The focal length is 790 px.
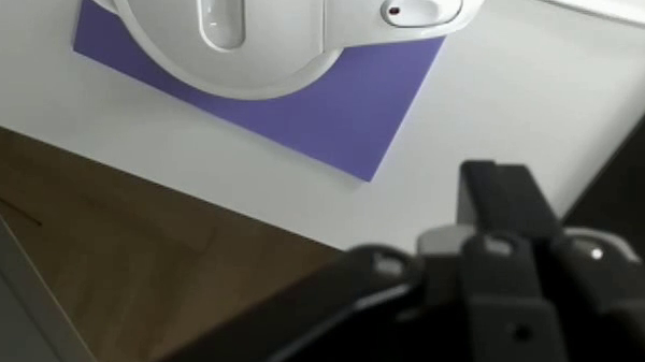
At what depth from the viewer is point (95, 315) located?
2066 millimetres

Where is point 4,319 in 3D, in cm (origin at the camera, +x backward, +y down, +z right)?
(-186.0, 31.4, -72.3)

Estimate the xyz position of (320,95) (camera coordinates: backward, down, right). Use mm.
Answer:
(-591, -65, -1)

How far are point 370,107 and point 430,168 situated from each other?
0.070 m

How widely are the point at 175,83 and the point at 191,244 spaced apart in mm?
1259

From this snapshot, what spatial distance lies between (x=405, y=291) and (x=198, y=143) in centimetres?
55.1

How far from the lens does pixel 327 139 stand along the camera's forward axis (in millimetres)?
614

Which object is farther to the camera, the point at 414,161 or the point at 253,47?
the point at 414,161

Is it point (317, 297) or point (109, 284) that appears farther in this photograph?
point (109, 284)

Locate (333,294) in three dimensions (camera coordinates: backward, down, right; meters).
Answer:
(-0.114, 0.016, 0.002)

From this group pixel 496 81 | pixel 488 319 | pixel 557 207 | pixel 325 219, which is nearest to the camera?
pixel 488 319

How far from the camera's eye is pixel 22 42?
637 millimetres

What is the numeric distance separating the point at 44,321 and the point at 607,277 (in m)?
2.021

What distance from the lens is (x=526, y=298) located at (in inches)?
4.32

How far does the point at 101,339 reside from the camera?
2120mm

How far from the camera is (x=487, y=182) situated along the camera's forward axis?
0.156 metres

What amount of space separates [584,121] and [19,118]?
46.5cm

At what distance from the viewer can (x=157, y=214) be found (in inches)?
71.41

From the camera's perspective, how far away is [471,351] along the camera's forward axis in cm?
9.6

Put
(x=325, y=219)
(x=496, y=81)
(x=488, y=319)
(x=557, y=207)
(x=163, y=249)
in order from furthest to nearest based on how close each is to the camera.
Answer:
(x=163, y=249) > (x=325, y=219) > (x=557, y=207) > (x=496, y=81) > (x=488, y=319)

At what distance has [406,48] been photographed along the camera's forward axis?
550mm

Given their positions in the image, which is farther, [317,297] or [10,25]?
[10,25]

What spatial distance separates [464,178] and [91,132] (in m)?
0.560
